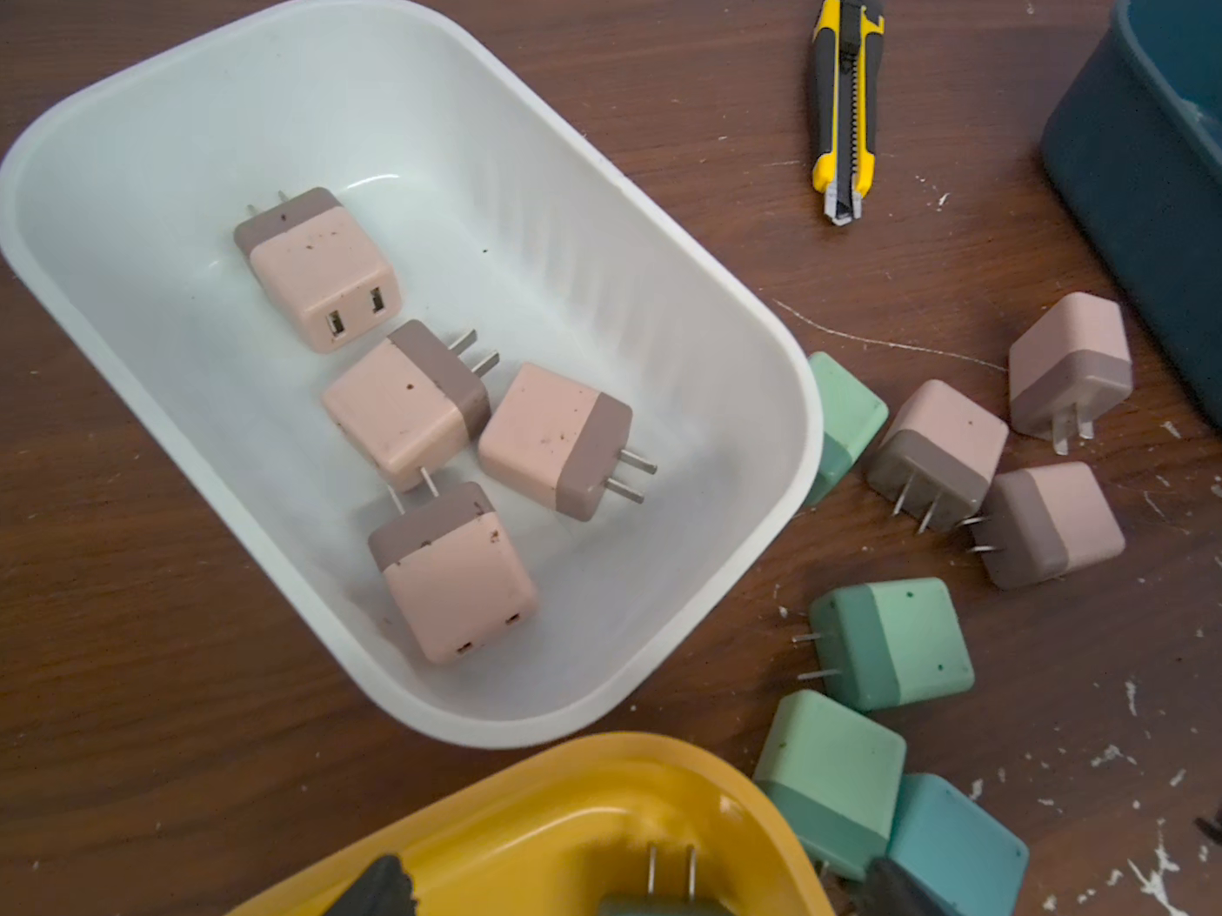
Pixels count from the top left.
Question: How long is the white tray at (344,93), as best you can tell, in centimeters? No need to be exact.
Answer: Approximately 25 cm

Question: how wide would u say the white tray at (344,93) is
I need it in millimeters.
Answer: Approximately 162 mm

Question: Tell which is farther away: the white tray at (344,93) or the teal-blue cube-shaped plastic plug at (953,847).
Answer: The white tray

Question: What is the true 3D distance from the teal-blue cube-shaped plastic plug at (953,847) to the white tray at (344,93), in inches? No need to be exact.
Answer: Approximately 13 in

